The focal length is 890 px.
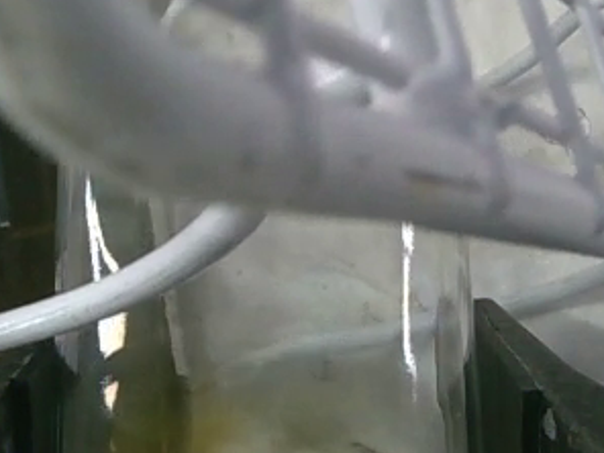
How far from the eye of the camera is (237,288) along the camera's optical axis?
124 mm

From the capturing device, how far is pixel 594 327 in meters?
0.158

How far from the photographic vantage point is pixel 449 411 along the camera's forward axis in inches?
5.15

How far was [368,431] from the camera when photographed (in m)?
0.124

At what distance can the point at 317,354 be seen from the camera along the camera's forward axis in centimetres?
12.5

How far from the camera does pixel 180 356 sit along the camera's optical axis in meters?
0.123

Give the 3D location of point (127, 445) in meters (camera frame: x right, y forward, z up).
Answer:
(-0.024, 0.121, -0.030)

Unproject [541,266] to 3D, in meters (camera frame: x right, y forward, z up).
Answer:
(0.045, 0.166, -0.007)

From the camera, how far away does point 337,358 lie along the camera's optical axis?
125mm

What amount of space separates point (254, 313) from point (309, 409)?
1.5 centimetres

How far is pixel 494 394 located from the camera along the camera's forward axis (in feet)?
0.351

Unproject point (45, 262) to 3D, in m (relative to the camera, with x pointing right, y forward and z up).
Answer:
(-0.045, 0.156, -0.006)

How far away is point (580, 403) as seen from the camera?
9.5 centimetres
